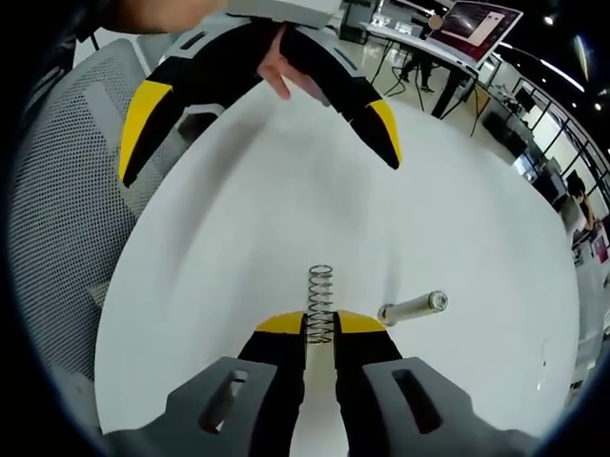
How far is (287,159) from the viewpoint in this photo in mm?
193

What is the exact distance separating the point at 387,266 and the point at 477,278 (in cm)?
11.3

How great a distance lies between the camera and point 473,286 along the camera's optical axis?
0.481 feet

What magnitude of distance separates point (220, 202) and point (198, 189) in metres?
0.029

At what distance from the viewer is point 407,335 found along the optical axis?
12.0 cm

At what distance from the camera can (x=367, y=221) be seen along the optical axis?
0.549ft

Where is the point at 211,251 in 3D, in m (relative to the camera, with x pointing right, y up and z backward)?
(-0.075, -0.019, -0.135)

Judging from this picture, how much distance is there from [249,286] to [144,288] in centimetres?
8.9

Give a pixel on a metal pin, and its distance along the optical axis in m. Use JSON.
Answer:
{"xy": [412, 307], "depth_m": 0.094}

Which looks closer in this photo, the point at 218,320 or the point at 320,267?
the point at 218,320

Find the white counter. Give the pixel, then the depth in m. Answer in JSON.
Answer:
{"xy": [286, 208], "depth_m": 0.163}

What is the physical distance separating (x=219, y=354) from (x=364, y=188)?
0.183 meters

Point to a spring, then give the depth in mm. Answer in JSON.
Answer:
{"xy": [321, 286], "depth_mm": 134}

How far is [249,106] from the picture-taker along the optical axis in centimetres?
24.7

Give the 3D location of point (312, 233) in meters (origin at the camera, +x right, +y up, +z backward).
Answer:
(0.000, -0.006, -0.154)

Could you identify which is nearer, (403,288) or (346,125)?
(403,288)

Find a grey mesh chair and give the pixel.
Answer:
[56,208]

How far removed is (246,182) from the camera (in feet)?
0.565

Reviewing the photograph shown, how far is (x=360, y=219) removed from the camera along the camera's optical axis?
0.548 ft

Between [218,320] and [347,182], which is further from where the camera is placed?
[347,182]

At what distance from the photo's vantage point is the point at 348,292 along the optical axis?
134mm
